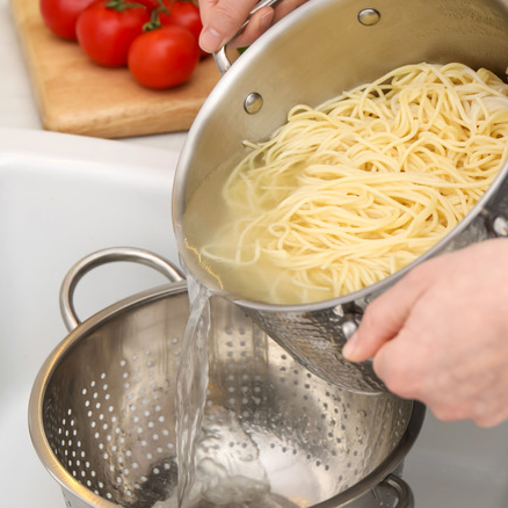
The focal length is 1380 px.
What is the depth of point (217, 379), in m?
0.92
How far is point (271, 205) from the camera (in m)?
0.78
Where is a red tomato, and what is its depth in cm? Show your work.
Location: (164, 57)
Edges: (130, 70), (198, 44)
Apparent span = √((198 − 130)² + (70 − 44)²) = 73 px
Real span ≈ 5.2 cm
Depth = focal length × real span ÷ apparent span = 1380 × 5.2 ÷ 73 = 98.3 cm
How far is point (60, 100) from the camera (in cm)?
99.4
